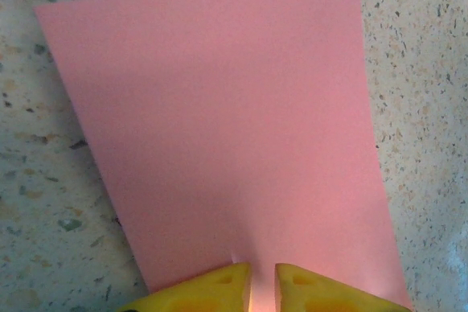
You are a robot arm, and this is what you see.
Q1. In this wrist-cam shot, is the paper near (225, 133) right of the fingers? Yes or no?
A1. No

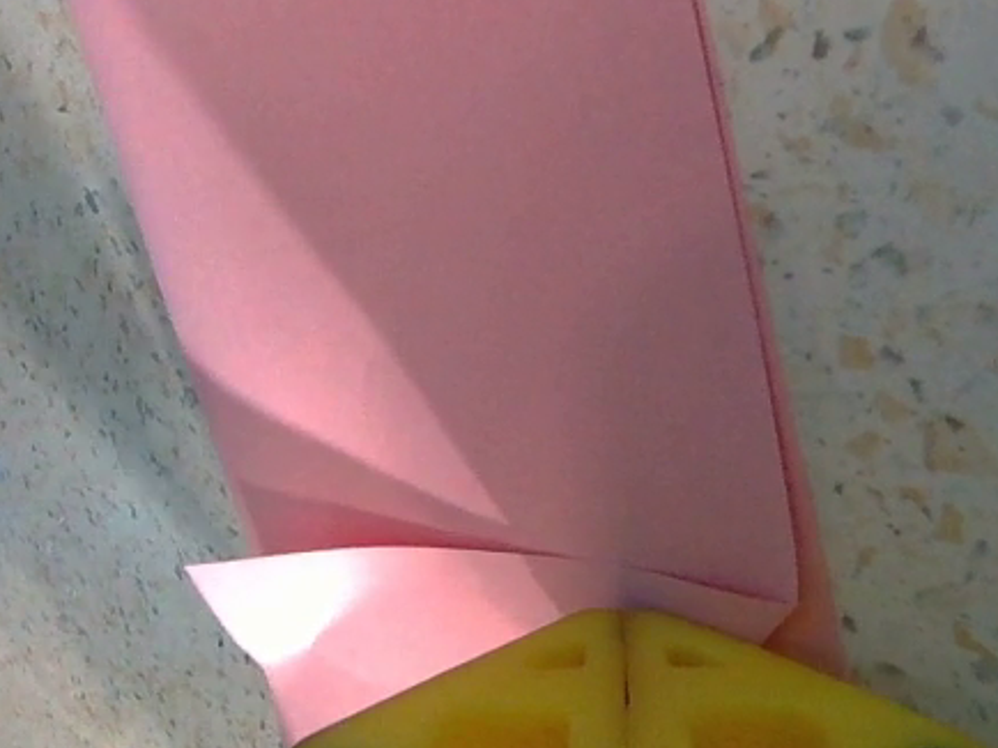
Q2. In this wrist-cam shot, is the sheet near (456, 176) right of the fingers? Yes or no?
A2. No

